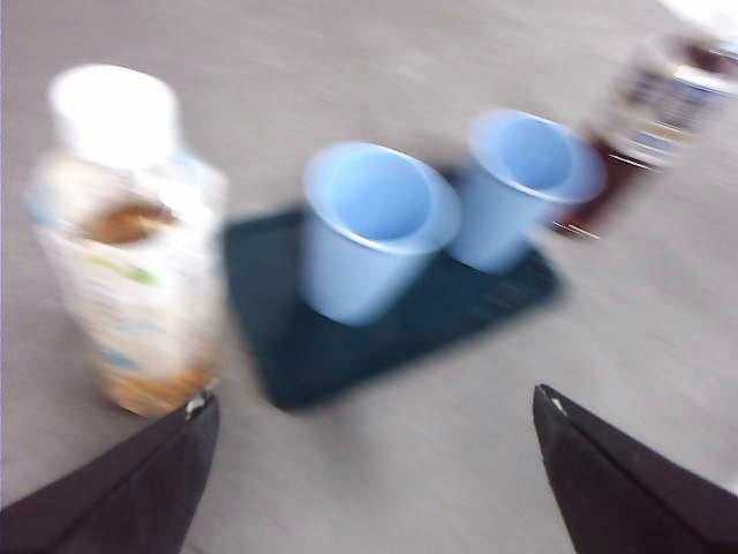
Suppose the planner mirrors the frame horizontally. Which side, right or left, holds the bottle @ (127, 207)?
[A] right [B] left
Answer:
[A]
If the picture were flipped upside down, would the cap @ (117, 118) be below the bottle @ (127, 207)?
[A] no [B] yes
Answer:
[B]
A crop window starts centred on the image; to move it farther from the bottle @ (127, 207), should it slide right or left?
[A] left [B] right
Answer:
[B]
